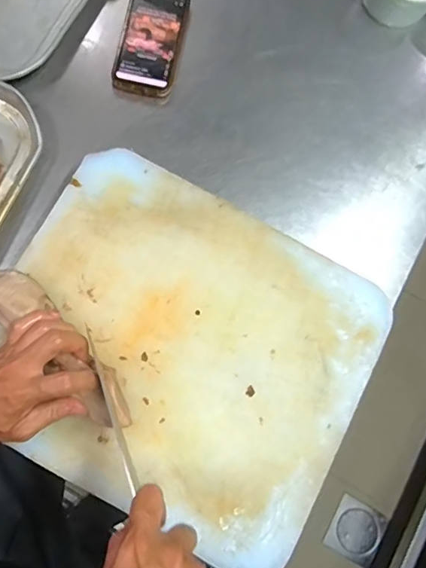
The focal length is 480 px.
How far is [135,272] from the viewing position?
0.526m

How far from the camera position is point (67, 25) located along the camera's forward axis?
629mm

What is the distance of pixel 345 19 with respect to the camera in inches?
28.76

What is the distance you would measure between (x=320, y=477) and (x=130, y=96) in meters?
0.515

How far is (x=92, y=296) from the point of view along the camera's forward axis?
1.677 feet

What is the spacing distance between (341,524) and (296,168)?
3.841ft

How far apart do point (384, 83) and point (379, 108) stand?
4.0 centimetres

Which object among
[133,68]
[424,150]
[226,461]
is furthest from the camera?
[424,150]

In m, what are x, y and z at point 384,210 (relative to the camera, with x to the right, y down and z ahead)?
(0.222, -0.095, 0.653)

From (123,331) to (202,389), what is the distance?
0.105 metres

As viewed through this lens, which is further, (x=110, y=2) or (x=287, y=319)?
(x=110, y=2)

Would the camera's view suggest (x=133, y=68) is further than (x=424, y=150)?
No

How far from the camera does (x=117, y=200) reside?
1.770ft

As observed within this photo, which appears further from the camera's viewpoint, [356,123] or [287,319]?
[356,123]

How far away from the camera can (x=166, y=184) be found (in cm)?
55.3

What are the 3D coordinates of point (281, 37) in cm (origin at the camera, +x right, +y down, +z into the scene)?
(9.5, -34.8, 69.9)

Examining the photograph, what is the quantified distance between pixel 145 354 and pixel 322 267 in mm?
225

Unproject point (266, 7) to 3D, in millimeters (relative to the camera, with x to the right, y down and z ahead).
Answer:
(75, -394, 705)

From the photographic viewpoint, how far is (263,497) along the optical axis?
19.55 inches

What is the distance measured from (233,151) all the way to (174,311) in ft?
0.789

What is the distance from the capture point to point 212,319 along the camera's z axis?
0.530 metres

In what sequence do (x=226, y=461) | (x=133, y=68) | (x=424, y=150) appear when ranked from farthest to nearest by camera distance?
(x=424, y=150), (x=133, y=68), (x=226, y=461)

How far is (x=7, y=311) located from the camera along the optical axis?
0.455m
